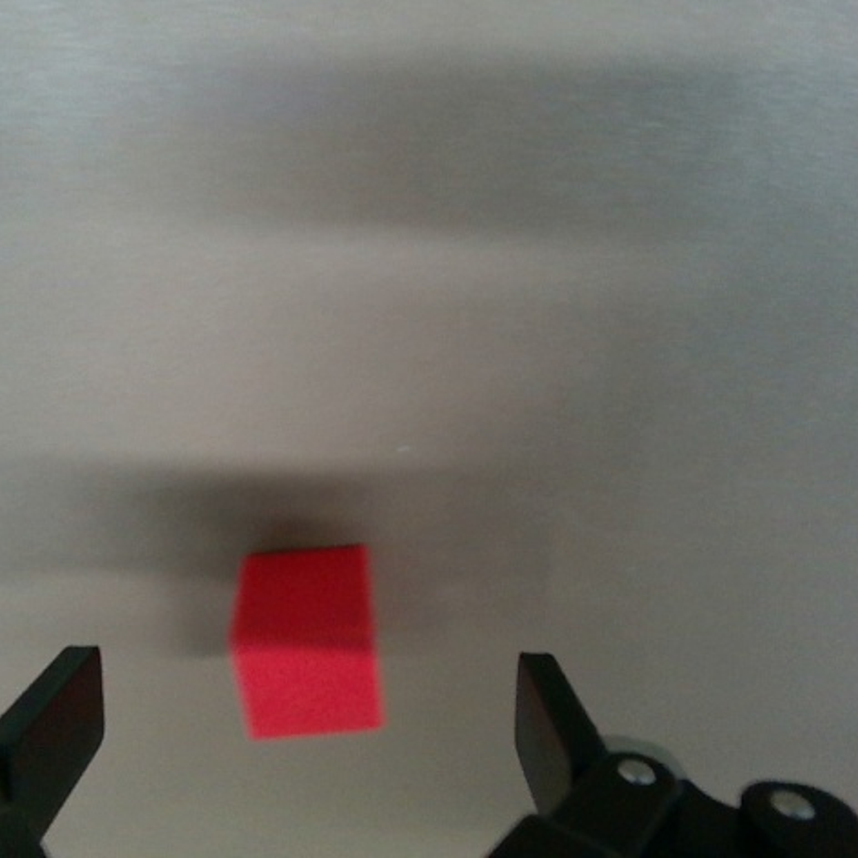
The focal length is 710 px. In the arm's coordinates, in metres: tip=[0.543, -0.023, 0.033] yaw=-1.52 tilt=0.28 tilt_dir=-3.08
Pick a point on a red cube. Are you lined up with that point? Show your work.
Red cube: pixel (306, 640)
Spot straight below the gripper: (311, 684)
Gap right in the image ≈ 0.000 m
Gap up in the image ≈ 0.012 m
Image right, in the arm's axes = (cos(yaw), sin(yaw)) = (cos(-1.52), sin(-1.52)) = (0.051, -0.999)
Image up, in the arm's axes = (-sin(yaw), cos(yaw)) = (0.999, 0.051)
Move = gap right × image right + gap up × image up = 0.000 × (0.051, -0.999) + 0.012 × (0.999, 0.051) = (0.012, 0.001) m
New position = tip + move = (0.543, -0.023) + (0.012, 0.001) = (0.555, -0.022) m
Distance to move = √(0.012² + 0.001²) = 0.012 m
Lined up (within 0.02 m)? 0.012 < 0.02, so yes
